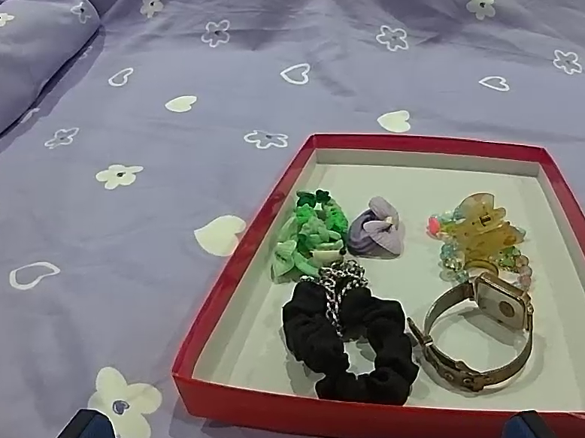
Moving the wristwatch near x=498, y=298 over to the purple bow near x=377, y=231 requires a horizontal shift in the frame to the left.
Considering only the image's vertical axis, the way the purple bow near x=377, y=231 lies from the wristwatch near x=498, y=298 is up.
